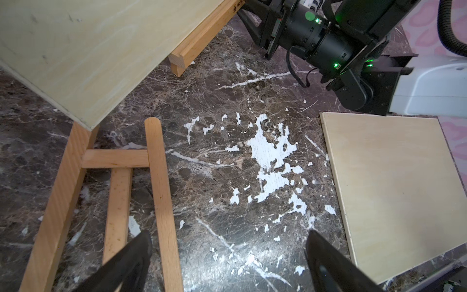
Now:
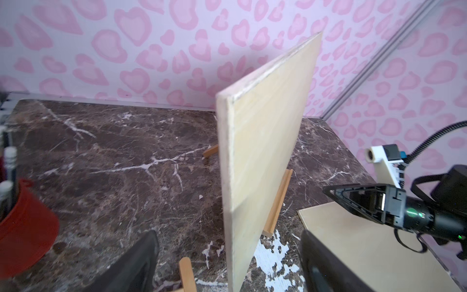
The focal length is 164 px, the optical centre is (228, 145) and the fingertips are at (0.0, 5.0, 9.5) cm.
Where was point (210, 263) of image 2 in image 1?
[192, 139]
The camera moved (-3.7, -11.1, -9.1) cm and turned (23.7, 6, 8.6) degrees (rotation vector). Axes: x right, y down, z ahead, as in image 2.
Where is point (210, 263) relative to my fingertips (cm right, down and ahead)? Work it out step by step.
In image 1: (192, 139)
Lens distortion: small, but non-square pixels can throw off triangulation
Depth ≈ 30.7 cm
Right of the camera ≈ -3.3 cm
Down from the camera ≈ 20.8 cm
Offset = (right, down, depth) − fingertips = (-3.3, 20.8, 30.7) − (0.0, 5.0, 9.5) = (-3.3, 15.8, 21.2) cm
Would the fingertips close on that exact spot? no
